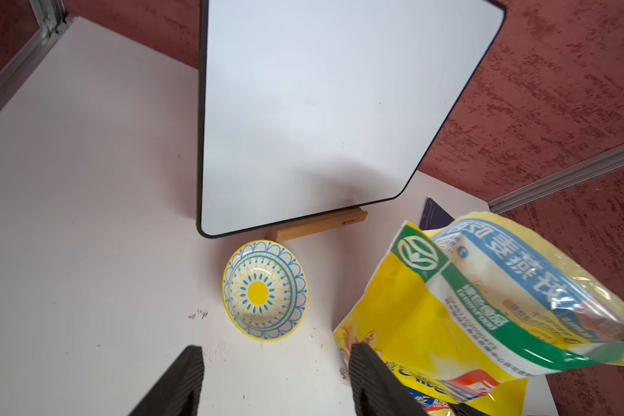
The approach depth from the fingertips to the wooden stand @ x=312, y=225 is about 27.6 cm.
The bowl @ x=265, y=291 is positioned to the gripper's left.
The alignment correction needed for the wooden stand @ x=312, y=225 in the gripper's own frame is 5.6 cm to the right and 10.1 cm down.
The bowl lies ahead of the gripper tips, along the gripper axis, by 21.8 cm.
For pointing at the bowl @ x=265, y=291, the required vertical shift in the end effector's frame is down.
